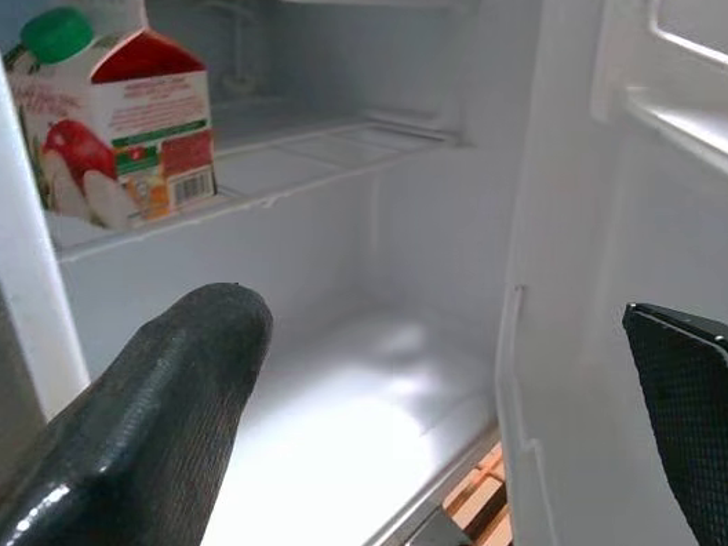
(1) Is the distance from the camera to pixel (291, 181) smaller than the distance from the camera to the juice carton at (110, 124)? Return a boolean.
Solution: false
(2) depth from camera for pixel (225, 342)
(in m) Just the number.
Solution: 0.082
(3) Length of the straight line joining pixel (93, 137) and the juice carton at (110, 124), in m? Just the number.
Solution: 0.010
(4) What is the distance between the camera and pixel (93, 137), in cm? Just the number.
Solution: 25.7
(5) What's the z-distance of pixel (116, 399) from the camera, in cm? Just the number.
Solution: 6.5
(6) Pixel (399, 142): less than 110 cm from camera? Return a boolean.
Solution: true
